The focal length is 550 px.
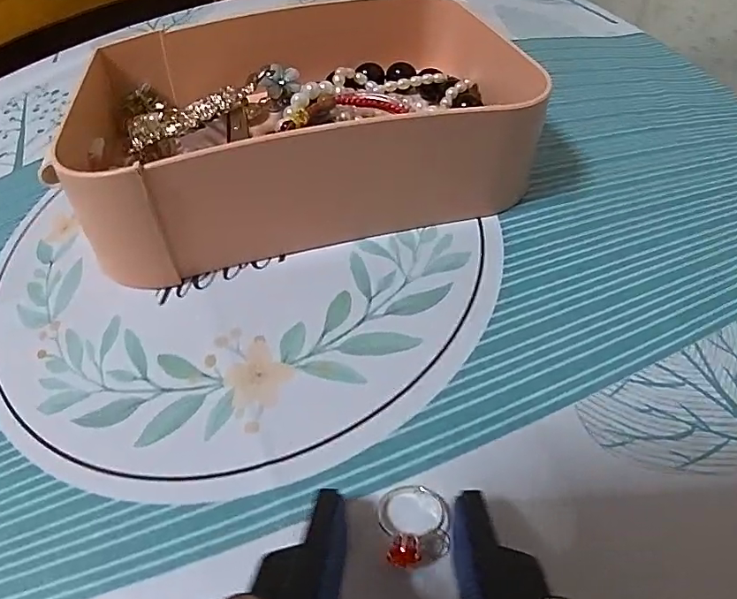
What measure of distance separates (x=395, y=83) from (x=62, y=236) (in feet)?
0.523

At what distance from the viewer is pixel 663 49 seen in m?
0.334

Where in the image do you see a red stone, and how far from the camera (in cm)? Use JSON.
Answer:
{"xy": [413, 532], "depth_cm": 12.1}

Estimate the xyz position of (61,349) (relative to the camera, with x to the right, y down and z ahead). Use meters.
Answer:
(-0.104, 0.014, 0.163)

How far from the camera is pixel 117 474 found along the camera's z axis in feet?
0.438

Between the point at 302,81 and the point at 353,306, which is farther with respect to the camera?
the point at 302,81

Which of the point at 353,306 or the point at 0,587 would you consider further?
the point at 353,306

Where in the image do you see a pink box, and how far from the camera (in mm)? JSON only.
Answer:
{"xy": [340, 197], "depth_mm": 174}

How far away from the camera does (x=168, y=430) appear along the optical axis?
143mm

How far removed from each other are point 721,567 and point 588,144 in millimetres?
191

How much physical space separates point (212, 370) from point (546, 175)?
6.03 inches

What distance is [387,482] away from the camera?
0.131m

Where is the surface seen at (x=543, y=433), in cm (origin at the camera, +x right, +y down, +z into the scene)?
(4.8, 3.6, 13.9)

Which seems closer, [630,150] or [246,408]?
[246,408]

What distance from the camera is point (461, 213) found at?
0.193 meters

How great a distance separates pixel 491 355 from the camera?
0.513 feet

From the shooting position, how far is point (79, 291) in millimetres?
180

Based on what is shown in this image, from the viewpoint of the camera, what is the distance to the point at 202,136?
0.200m

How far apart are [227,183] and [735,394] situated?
0.172 m
